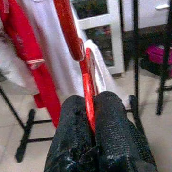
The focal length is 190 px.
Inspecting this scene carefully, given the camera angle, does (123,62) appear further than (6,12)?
Yes

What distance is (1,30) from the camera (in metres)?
0.71

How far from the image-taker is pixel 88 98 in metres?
0.08

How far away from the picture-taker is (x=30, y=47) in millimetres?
621

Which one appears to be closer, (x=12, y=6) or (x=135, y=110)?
(x=12, y=6)

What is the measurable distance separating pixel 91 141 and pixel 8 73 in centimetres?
70.7

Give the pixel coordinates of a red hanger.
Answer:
(87, 72)

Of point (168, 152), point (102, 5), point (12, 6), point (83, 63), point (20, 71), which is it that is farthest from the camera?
point (102, 5)

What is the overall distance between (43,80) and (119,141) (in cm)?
71.7

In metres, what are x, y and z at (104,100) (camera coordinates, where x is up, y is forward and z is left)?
(-0.006, 0.082, -0.008)

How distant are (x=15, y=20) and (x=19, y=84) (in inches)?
9.74

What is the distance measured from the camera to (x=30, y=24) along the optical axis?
0.60 meters

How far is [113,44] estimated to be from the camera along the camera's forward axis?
1.23 m

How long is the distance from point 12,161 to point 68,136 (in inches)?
42.71

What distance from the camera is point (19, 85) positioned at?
76.0cm

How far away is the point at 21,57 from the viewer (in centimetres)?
73.8

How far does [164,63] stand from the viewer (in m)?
0.86

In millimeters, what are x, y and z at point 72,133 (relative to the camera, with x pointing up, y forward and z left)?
(-16, 65, 5)
